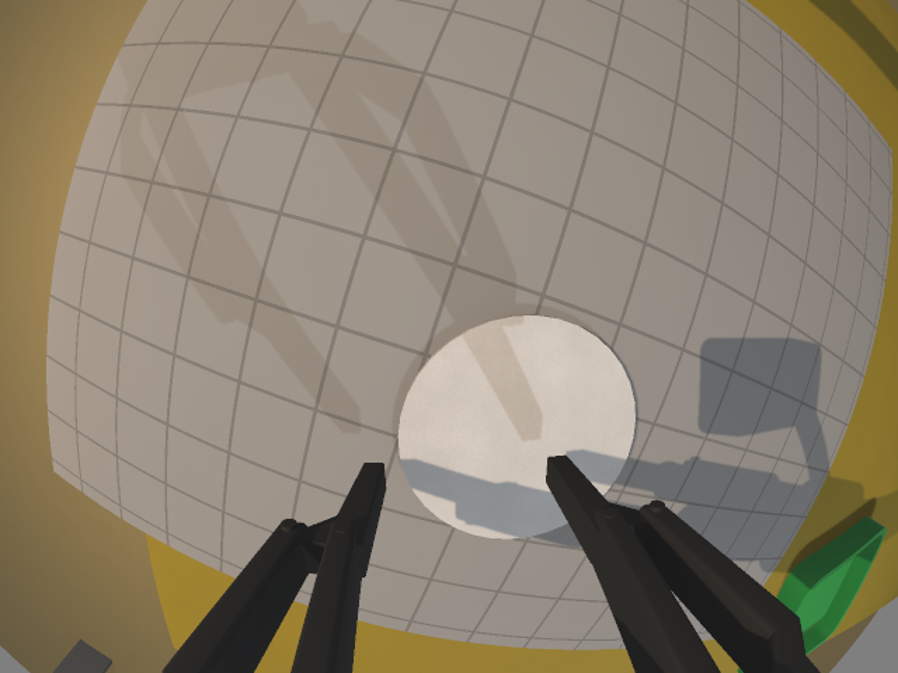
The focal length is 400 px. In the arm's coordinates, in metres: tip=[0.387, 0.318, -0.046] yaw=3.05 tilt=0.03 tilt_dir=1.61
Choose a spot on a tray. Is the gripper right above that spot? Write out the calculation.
Tray: at (814, 572)
Where the gripper would land: (464, 459)
Error right in the image ~ 0.276 m
Error up in the image ~ -0.139 m
Image right, in the arm's axes = (cos(yaw), sin(yaw)) = (cos(3.05), sin(3.05)) = (-0.996, 0.091)
Image up, in the arm's axes = (-sin(yaw), cos(yaw)) = (-0.091, -0.996)
Move = error right * image right + error up * image up = 0.276 * (-0.996, 0.091) + (-0.139) * (-0.091, -0.996) = (-0.262, 0.164) m
Target = tip + move = (0.387, 0.318) + (-0.262, 0.164) = (0.125, 0.482) m
Length of the move = sqrt((-0.262)**2 + 0.164**2) = 0.309 m
Lined up (within 0.02 m)? 0.309 >= 0.02, so no
